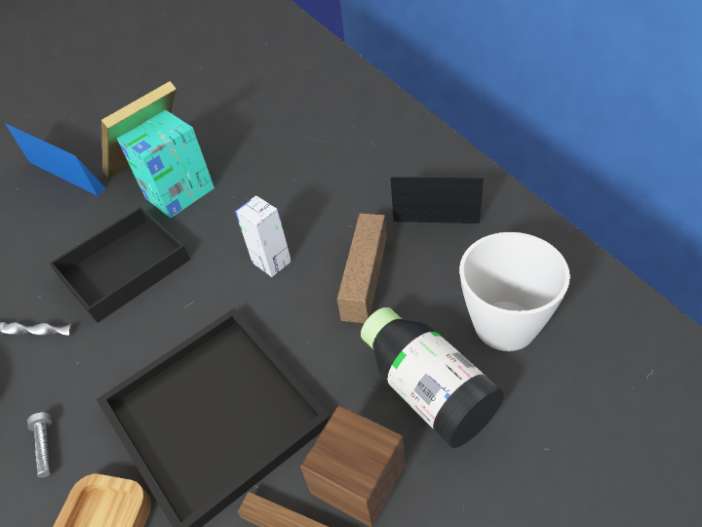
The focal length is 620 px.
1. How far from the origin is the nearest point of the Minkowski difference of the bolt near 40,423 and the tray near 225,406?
3.4 cm.
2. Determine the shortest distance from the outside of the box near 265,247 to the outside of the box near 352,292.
5.5 cm.
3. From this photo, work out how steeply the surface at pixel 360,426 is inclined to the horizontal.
0 deg.
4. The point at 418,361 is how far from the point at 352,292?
8.8 cm.
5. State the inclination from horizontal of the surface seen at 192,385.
0 deg.
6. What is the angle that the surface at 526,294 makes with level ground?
76 deg.
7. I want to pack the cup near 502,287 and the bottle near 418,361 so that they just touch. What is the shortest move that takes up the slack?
2.6 cm.
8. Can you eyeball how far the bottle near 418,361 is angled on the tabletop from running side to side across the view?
52 deg.
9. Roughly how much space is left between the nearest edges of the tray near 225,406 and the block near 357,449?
1.3 cm.
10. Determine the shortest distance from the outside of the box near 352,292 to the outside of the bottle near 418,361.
1.8 cm.
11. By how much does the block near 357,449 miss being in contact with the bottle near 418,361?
2.4 cm.
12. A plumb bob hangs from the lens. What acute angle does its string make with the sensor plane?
49 deg.
